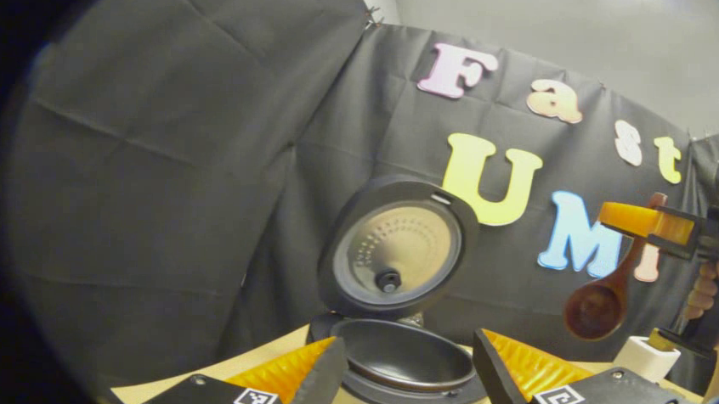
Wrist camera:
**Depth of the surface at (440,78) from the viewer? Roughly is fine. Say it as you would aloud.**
nine hundred ninety-eight millimetres

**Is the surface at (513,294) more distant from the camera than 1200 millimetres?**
no

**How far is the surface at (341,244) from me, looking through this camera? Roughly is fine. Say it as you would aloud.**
three hundred fifty-six millimetres

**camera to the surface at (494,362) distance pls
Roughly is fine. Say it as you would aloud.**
ninety-one millimetres

